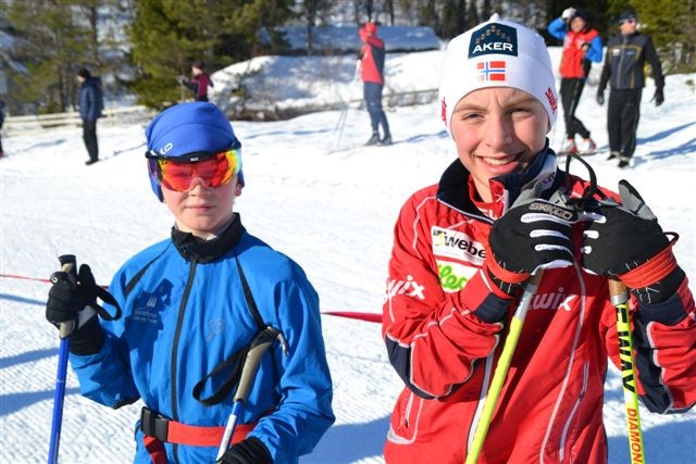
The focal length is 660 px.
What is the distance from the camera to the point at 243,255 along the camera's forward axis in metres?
2.16

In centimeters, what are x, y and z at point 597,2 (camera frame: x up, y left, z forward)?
(1214, -1320, 3497)

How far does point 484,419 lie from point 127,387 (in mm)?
1270

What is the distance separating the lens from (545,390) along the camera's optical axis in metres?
1.69

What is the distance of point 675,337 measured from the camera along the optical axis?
1.47 m

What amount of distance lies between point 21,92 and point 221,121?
39.5m

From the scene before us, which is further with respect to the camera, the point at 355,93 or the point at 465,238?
the point at 355,93

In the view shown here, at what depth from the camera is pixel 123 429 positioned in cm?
365

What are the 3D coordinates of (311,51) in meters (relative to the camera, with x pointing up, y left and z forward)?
(10.46, 2.11, 38.31)

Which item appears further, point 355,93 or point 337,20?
point 337,20

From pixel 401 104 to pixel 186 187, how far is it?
2045cm

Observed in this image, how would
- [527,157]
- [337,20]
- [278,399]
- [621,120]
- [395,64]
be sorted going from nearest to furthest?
[527,157] → [278,399] → [621,120] → [395,64] → [337,20]

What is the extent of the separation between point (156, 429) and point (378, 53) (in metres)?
10.4

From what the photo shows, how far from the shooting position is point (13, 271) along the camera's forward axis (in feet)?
22.3

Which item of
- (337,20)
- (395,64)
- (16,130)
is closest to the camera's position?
(16,130)

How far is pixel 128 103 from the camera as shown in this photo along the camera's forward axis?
43.3 metres

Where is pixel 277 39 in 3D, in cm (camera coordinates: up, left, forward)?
(953, 347, 3275)

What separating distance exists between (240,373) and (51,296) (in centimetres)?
65

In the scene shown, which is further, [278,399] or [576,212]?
[278,399]

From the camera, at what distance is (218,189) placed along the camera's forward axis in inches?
85.9

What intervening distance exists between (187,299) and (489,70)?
116 centimetres

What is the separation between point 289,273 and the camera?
2.09 metres

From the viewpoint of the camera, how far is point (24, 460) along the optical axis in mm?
3361
